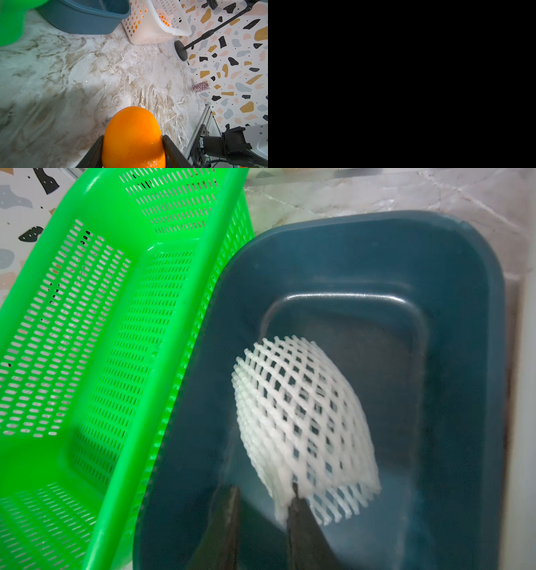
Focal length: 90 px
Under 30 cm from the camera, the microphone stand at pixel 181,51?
No.
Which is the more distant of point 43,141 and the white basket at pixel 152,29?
The white basket at pixel 152,29, I'd say.
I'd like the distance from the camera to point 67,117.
13.3 cm from the camera.
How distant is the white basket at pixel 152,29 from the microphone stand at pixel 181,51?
Looks like 36.9 cm.
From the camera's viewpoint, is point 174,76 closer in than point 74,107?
No.
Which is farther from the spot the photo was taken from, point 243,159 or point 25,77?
It's point 243,159.
